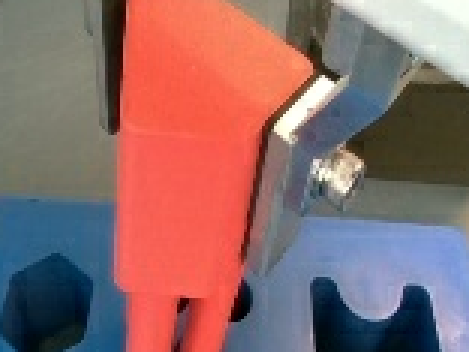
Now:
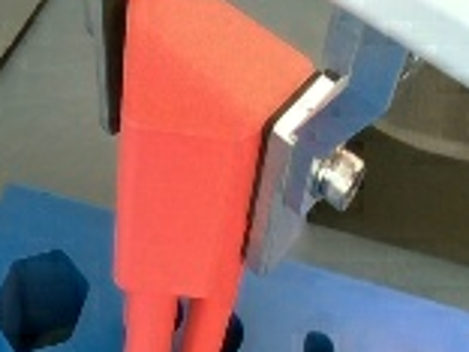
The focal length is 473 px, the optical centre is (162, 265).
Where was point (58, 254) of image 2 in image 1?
[56, 257]
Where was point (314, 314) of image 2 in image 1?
[314, 260]
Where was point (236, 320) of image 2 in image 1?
[243, 287]
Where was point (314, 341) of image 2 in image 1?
[318, 286]
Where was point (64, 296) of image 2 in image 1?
[66, 296]
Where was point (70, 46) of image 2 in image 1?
[25, 39]
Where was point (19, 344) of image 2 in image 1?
out of view
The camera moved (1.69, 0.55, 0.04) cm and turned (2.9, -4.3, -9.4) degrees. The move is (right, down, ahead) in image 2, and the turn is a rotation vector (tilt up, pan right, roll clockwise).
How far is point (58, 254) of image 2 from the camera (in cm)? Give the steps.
In image 1: (56, 257)
Lens distortion: small
With the camera's turn undone = (56, 257) rotated by (-2.9, 4.3, 9.4) degrees = (93, 267)
Shift in x = 93 - 58 = 35 px
Pixels from centre = 93 - 162 = -69 px
Depth = (focal length * move right - pixels from centre * move ahead) / shift = (473 * 1.69 - (-69) * 0.04) / 35 = (799.37 - (-2.76)) / 35 = 802.13 / 35 = 22.9 cm
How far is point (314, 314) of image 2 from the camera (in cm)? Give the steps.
In image 1: (314, 260)
Lens distortion: small, but non-square pixels can throw off triangulation
Estimated depth ~ 20.6 cm
